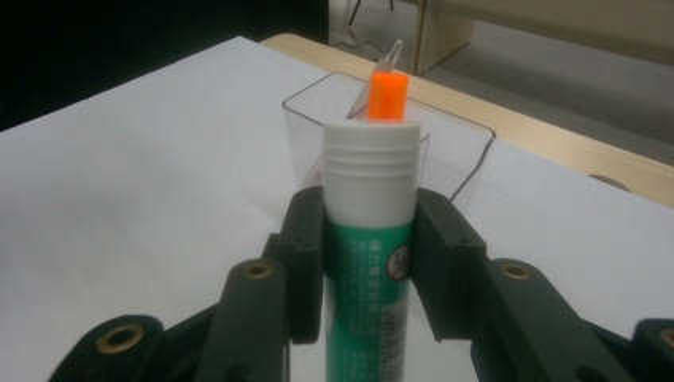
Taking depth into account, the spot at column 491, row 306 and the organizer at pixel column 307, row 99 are 21.2 centimetres apart.
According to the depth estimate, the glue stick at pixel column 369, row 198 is 7.2 centimetres from the camera.
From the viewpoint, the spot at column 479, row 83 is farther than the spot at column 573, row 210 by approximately 149.4 centimetres.
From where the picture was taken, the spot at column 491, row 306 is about 6.2 centimetres away.
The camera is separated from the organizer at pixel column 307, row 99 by 24.9 centimetres.
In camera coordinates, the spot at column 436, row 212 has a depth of 8.1 centimetres.
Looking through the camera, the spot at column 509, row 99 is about 167.3 centimetres away.
